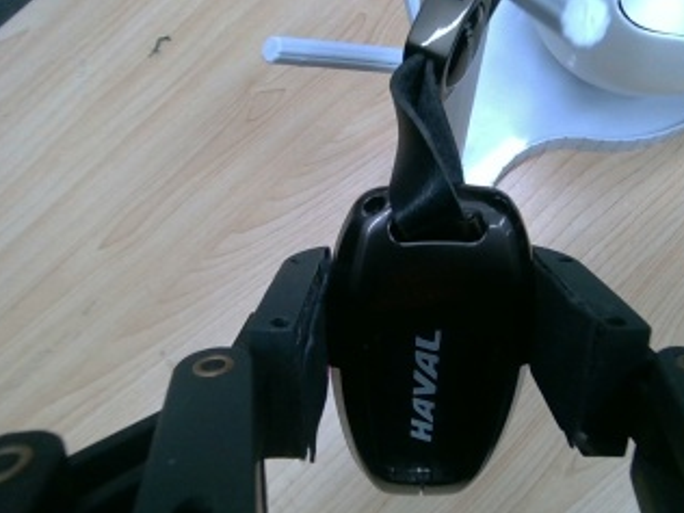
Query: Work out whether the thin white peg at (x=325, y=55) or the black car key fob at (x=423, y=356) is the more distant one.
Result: The thin white peg.
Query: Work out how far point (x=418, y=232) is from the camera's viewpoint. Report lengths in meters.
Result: 0.089 meters.
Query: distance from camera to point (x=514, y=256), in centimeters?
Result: 8.8 centimeters.
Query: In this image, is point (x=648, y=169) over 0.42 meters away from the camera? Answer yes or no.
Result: No.
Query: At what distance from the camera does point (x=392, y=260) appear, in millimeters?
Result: 89 millimeters.
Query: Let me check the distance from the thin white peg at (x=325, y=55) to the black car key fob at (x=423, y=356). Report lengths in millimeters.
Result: 92 millimeters.
